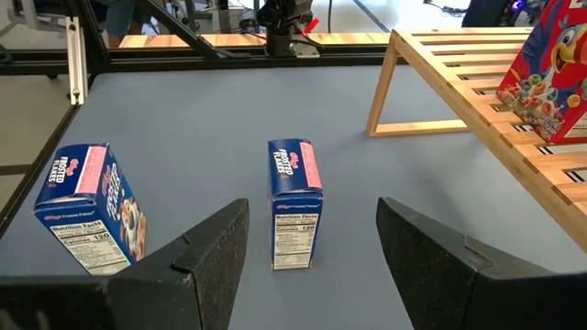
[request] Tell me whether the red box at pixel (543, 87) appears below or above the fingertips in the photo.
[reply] above
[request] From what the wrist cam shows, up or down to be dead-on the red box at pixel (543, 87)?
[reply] up
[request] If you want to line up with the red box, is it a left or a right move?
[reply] right
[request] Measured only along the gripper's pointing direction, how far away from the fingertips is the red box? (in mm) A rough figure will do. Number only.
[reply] 136
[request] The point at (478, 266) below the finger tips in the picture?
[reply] yes
